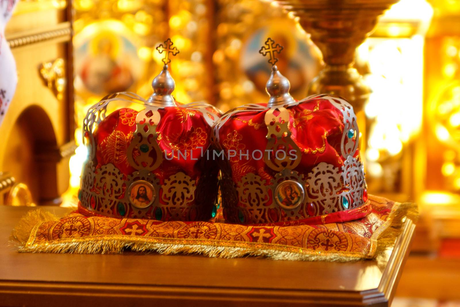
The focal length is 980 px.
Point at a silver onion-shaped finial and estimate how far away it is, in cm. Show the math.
Location: (276, 78)
Edges: (269, 37), (282, 104)
Size in the image = sqrt((282 - 269)**2 + (104 - 37)**2) = 68 px
Real size ~ 9.6 cm
Distance from the camera = focal length * real size / size in the image = 980 * 9.6 / 68 = 138.4 cm
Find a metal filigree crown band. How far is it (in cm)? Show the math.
Location: (289, 180)
Edges: (220, 188), (358, 159)
Size in the image = sqrt((358 - 220)**2 + (188 - 159)**2) = 141 px
Real size ~ 19.2 cm
Distance from the camera = focal length * real size / size in the image = 980 * 19.2 / 141 = 133.4 cm
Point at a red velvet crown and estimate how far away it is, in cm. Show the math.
Location: (291, 158)
Edges: (222, 117), (368, 208)
Size in the image = sqrt((368 - 222)**2 + (208 - 117)**2) = 172 px
Real size ~ 23.5 cm
Distance from the camera = focal length * real size / size in the image = 980 * 23.5 / 172 = 133.9 cm
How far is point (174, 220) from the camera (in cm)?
136.4
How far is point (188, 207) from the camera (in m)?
1.363
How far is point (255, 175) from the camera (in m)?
1.336
